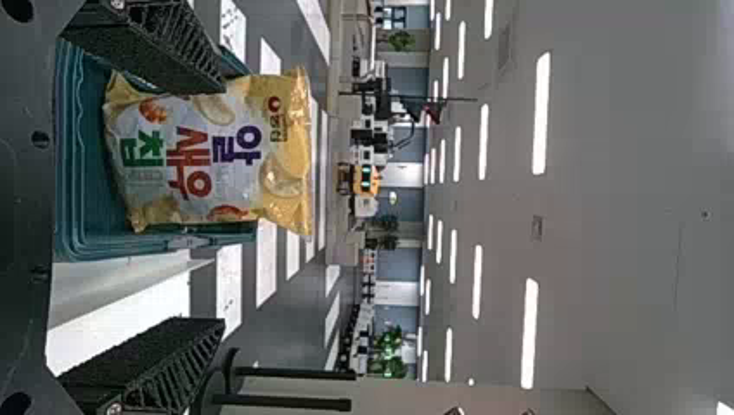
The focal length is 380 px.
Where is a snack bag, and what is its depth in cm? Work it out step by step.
Location: (210, 151)
Edge pixels: (112, 155), (309, 152)
Span in pixels = sqrt((309 - 112)^2 + (155 - 152)^2) = 197 px
True span ≈ 21.3 cm
Distance from the camera = focal length * true span / span in pixels = 380 * 21.3 / 197 = 41.1 cm
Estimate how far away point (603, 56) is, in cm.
292.3
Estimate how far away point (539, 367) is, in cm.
380.9
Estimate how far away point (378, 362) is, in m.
10.02
